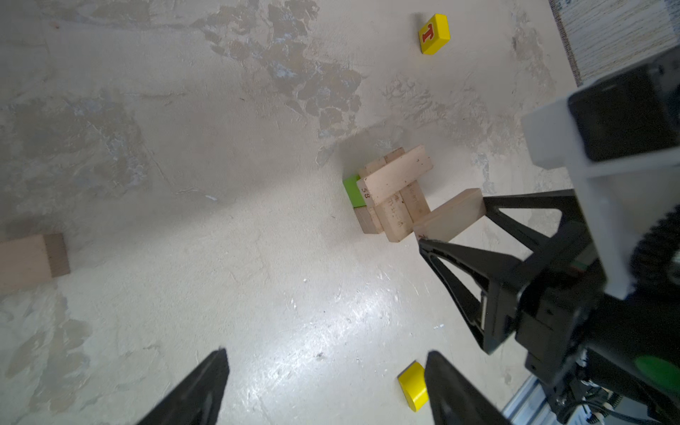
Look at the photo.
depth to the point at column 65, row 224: 17.7 centimetres.
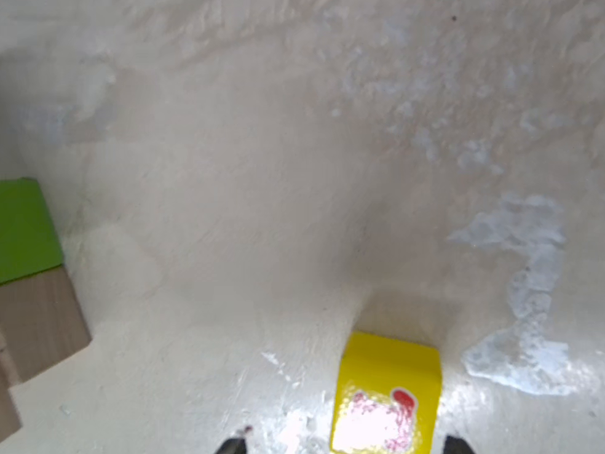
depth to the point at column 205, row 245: 14.4 centimetres.
